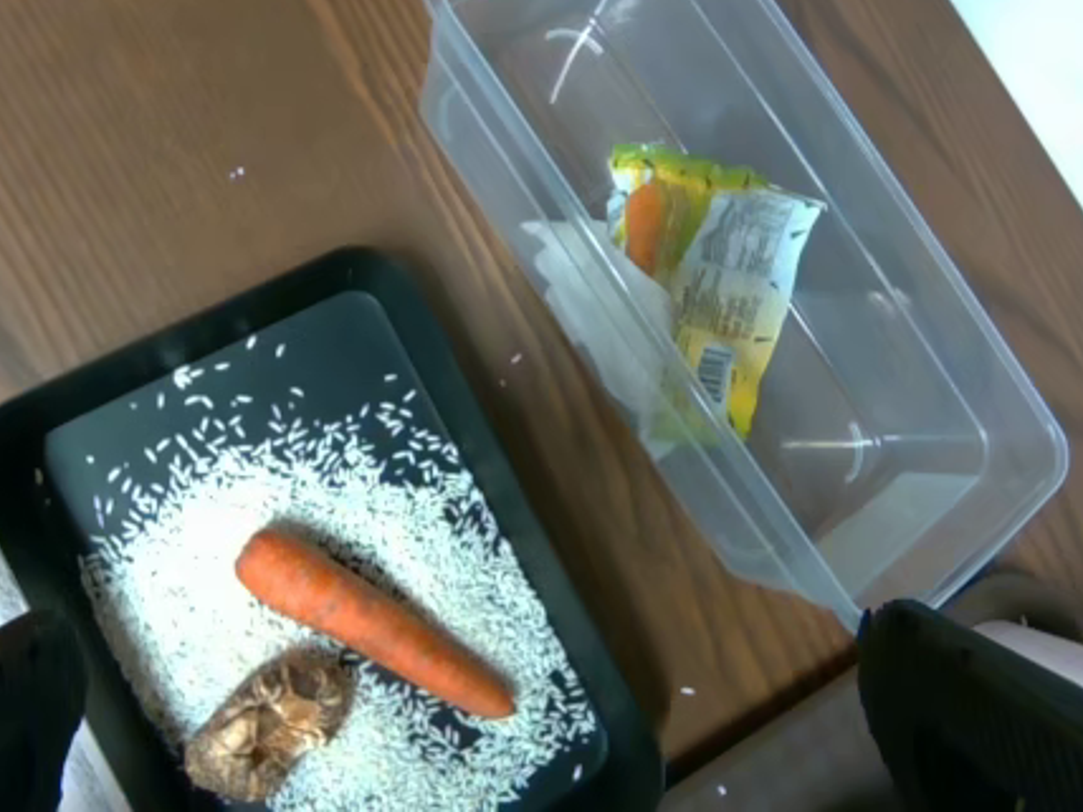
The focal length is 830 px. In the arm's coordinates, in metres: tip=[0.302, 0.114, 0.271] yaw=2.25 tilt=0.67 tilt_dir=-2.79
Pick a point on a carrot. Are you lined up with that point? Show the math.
Carrot: at (292, 575)
Where the gripper would land, going straight down: (314, 538)
Offset right in the image ~ -0.010 m
Offset up in the image ~ -0.014 m
Image right, in the arm's axes = (cos(yaw), sin(yaw)) = (cos(2.25), sin(2.25)) = (-0.628, 0.778)
Image up, in the arm's axes = (-sin(yaw), cos(yaw)) = (-0.778, -0.628)
Move = offset right * image right + offset up * image up = -0.010 * (-0.628, 0.778) + (-0.014) * (-0.778, -0.628) = (0.017, 0.001) m
Goal = tip + move = (0.302, 0.114) + (0.017, 0.001) = (0.319, 0.115) m
Length of the move = sqrt(0.017**2 + 0.001**2) = 0.017 m
Lined up (within 0.02 m)? 0.017 < 0.02, so yes
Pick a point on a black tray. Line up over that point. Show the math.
Black tray: at (31, 512)
Where the gripper would land, going straight down: (314, 538)
Offset right in the image ~ -0.115 m
Offset up in the image ~ 0.011 m
Image right, in the arm's axes = (cos(yaw), sin(yaw)) = (cos(2.25), sin(2.25)) = (-0.628, 0.778)
Image up, in the arm's axes = (-sin(yaw), cos(yaw)) = (-0.778, -0.628)
Move = offset right * image right + offset up * image up = -0.115 * (-0.628, 0.778) + 0.011 * (-0.778, -0.628) = (0.064, -0.096) m
Goal = tip + move = (0.302, 0.114) + (0.064, -0.096) = (0.366, 0.018) m
Length of the move = sqrt(0.064**2 + (-0.096)**2) = 0.115 m
Already lined up (within 0.02 m)? 0.115 >= 0.02, so no
